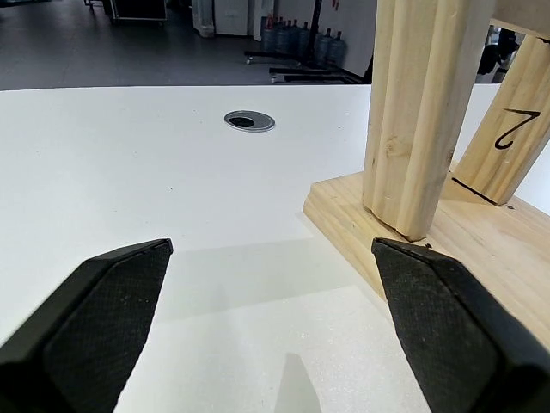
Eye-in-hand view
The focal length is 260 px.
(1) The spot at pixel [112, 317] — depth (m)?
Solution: Around 0.065 m.
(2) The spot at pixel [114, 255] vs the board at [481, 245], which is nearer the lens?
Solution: The closer one is the spot at pixel [114, 255].
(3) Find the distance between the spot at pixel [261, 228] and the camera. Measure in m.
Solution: The spot at pixel [261, 228] sits about 0.193 m away.
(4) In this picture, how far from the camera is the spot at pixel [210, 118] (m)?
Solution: Maybe 0.311 m.
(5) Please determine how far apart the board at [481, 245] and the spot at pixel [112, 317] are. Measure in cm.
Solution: Around 20.4 cm.
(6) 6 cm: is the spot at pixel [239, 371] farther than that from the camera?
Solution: yes
